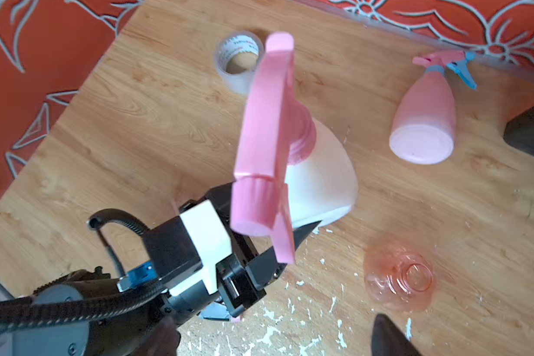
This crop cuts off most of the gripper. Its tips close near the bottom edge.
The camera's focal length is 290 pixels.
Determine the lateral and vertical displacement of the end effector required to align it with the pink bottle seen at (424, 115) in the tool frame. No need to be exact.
You'd move 20 cm right and 3 cm down.

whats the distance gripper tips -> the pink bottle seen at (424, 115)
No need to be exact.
It's 37 cm.

